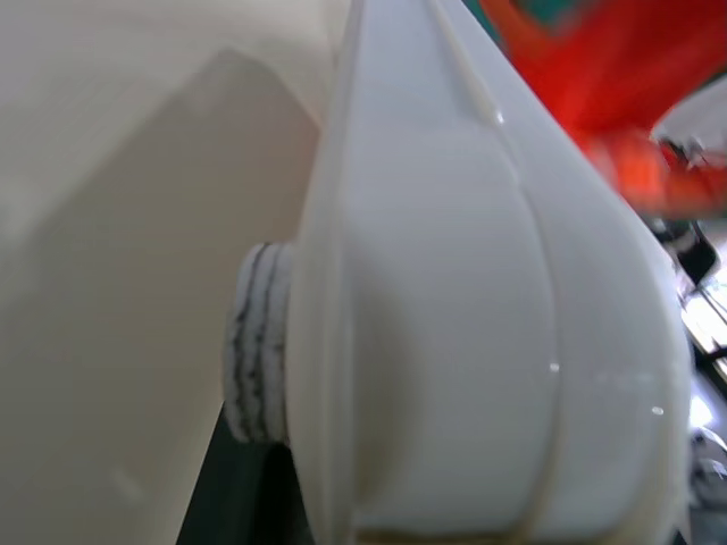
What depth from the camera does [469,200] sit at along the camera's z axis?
68 mm

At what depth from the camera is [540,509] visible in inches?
2.33

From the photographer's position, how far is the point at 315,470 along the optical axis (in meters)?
0.06

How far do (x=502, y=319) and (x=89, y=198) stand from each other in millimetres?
123

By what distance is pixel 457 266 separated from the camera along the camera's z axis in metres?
0.06

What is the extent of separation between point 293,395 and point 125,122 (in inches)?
5.15

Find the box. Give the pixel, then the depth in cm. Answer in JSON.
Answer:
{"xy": [456, 294], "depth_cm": 6.2}

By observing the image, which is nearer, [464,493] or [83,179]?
[464,493]

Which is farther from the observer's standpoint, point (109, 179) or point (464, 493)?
point (109, 179)

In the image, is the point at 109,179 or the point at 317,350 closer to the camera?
the point at 317,350

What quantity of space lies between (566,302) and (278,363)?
41 millimetres

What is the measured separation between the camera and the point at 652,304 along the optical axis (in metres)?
0.06

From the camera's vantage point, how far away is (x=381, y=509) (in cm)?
5.9

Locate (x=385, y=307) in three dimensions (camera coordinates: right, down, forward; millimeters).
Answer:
(3, 4, 61)

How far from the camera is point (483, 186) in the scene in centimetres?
6.9

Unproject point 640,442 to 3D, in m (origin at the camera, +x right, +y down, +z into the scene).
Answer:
(0.038, 0.023, 0.060)

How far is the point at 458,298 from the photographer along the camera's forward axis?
6.2cm

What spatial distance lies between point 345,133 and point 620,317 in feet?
0.17
